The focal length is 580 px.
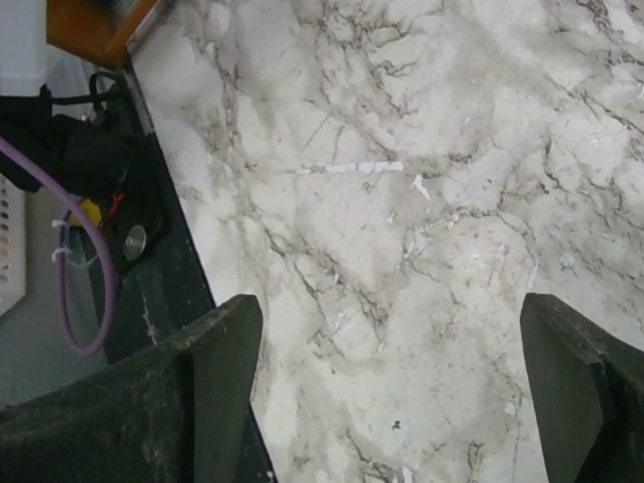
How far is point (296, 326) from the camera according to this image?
0.368m

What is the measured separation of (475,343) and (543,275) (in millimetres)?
48

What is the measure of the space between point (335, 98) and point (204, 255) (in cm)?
15.5

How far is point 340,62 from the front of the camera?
0.392 meters

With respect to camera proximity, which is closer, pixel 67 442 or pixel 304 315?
pixel 67 442

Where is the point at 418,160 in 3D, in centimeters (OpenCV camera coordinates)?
(5.5, -4.6, 32.8)

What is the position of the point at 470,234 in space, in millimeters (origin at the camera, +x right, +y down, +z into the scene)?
(77, -4, 294)

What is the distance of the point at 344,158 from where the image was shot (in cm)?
37.0

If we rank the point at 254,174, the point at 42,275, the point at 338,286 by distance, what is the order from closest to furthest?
the point at 338,286
the point at 254,174
the point at 42,275

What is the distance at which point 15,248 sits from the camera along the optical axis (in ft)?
2.142

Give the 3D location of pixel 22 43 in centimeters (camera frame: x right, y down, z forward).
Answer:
(-20.0, -13.5, 42.6)

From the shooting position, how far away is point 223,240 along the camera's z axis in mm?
438

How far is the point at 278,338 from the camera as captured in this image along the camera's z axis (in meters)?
0.377

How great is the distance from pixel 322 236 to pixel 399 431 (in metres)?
0.130

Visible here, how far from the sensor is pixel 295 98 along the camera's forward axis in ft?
1.365

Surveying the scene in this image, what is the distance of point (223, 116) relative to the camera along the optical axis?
472 millimetres

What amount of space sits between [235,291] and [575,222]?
0.794 ft

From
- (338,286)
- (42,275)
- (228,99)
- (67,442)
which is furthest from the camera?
(42,275)

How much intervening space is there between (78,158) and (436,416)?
14.33 inches

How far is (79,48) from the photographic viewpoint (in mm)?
576

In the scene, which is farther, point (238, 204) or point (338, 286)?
point (238, 204)

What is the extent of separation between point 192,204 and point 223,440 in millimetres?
368

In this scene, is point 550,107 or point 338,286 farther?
point 338,286
